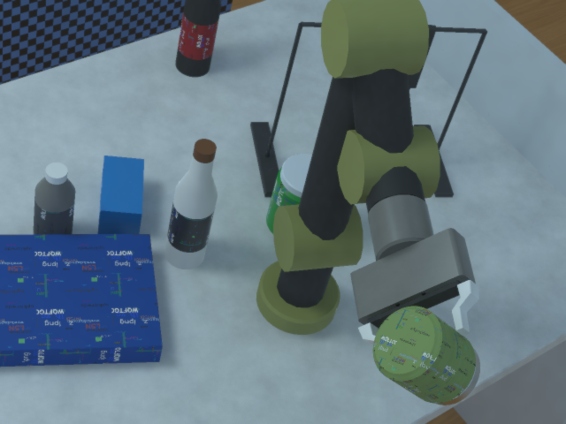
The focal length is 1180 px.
Input: Estimate the distance that separates the block seen at <121, 195> and the bottle seen at <193, 210>.
Output: 0.15m
Input: Quick one: depth of the bottle seen at <193, 210>?
Output: 1.64m
Input: Is the jar seen at <426, 356> at a shallower depth than the spot at pixel <297, 171>?
Output: yep
Input: what depth is the block seen at <121, 195> at
Output: 1.74m
Input: Compare the depth of the spot at pixel <190, 389> and the spot at pixel <554, 356>; which is closer to the camera?
Output: the spot at pixel <190, 389>
Input: what is distance of the spot at pixel <281, 369> to the camera
Output: 1.65m
Input: From where this photo was taken, how far away is the spot at pixel <408, 71>?
Output: 1.38m
